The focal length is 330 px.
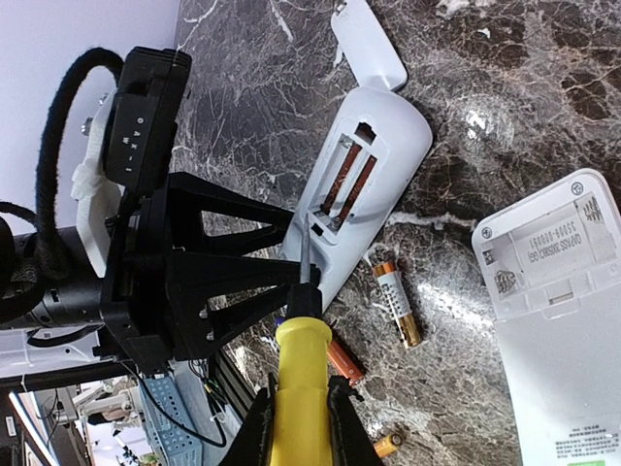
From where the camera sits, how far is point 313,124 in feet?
0.643

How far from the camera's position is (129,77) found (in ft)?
0.291

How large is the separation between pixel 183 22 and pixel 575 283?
54.0 centimetres

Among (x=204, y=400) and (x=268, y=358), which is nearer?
(x=268, y=358)

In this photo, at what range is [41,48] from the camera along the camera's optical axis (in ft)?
1.230

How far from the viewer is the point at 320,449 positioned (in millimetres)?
62

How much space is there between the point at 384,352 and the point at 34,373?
0.776 m

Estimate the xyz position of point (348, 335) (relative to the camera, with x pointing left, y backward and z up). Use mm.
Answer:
(-28, -190, -61)

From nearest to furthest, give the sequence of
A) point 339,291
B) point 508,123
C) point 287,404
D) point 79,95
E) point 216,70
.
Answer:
point 287,404, point 508,123, point 339,291, point 216,70, point 79,95

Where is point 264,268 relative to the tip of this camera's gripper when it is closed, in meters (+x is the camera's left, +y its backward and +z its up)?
(0.017, -0.059, 0.036)

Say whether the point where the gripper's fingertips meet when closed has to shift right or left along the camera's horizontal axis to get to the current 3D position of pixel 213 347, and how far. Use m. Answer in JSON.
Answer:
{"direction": "left", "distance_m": 0.047}

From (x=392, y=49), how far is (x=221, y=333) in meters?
0.166

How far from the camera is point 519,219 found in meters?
0.092

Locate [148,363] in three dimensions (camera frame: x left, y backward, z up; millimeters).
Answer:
(75, -143, -64)

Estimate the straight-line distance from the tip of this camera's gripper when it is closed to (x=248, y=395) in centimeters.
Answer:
27.0

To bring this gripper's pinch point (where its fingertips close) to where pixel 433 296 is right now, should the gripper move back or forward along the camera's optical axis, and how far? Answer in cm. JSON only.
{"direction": "forward", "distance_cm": 4.7}

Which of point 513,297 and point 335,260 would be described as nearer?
point 513,297

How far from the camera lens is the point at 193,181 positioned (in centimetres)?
17.8

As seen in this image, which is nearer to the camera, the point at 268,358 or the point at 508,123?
the point at 508,123

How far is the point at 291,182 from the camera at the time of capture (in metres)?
0.221

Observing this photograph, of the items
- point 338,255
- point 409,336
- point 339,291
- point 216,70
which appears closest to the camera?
point 409,336

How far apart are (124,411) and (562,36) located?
1.489 metres

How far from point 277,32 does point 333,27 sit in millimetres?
77

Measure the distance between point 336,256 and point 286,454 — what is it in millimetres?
114

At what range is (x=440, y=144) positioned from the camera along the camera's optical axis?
0.130 metres

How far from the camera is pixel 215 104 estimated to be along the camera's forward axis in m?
0.320

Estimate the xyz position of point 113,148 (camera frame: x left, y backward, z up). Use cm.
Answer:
(6.5, -9.9, 2.9)
